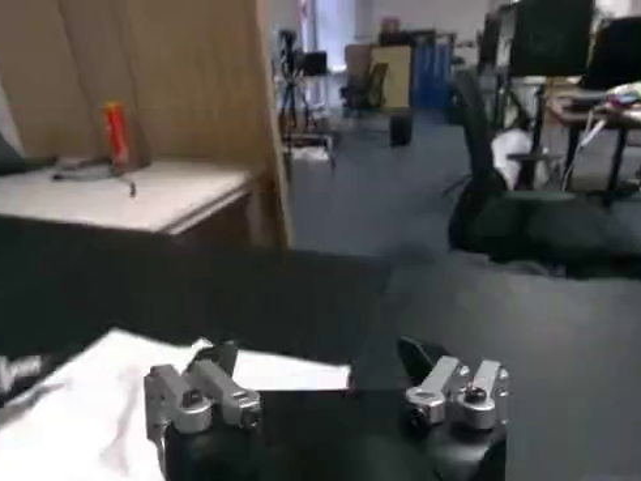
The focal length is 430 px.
> Kindly provide the distance between the shirt at (93, 407) and the spot at pixel (17, 169). Tell me briefly.
58.4 in
> Tell me how far it is between the spot at pixel (28, 255) and the spot at pixel (321, 217). Tell me briefly.
Close to 102.9 in.
> Report the depth value at the spot at pixel (28, 255). Tell me briefly.
The camera is 30.8 in from the spot at pixel (28, 255).
> How far does the camera sit from the spot at pixel (526, 243)? Tell me briefly.
Around 62.6 in.
> Which of the two, the spot at pixel (321, 217) or the spot at pixel (580, 441), is further from the camera? Tell me briefly.
I'd go with the spot at pixel (321, 217).
> Give me the direct distance from the spot at pixel (316, 241) to the spot at pixel (128, 398). Tell me briefly.
Roughly 99.8 in.
> what is distance of the spot at pixel (128, 398) to the camera
Tell me briefly.
Its depth is about 16.2 in.
> Say which is more distant from the camera: the shirt at (93, 407) or the spot at pixel (316, 241). Tell me briefly.
The farther one is the spot at pixel (316, 241).
